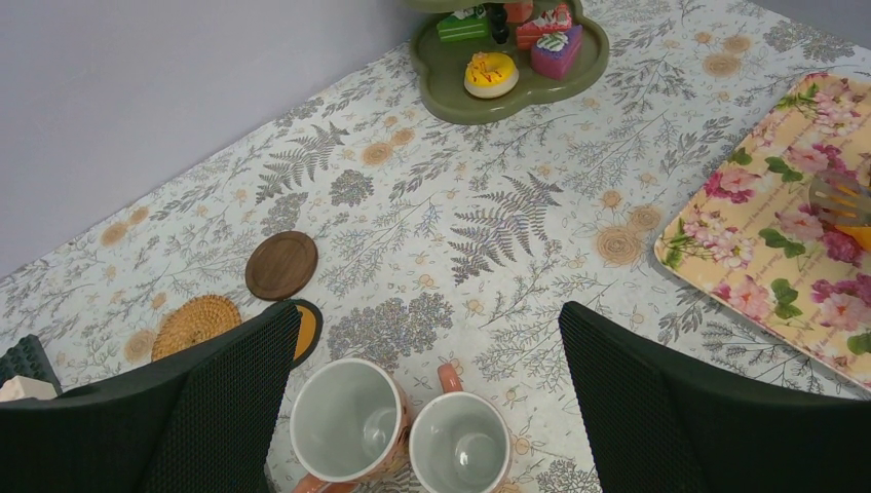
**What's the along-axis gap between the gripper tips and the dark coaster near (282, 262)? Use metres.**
Around 0.235 metres.

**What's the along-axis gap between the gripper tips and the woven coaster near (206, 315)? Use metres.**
Around 0.180 metres.

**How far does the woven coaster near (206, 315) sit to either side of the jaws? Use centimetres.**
25.8 centimetres left.

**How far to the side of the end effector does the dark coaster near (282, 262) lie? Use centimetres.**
17.6 centimetres left.

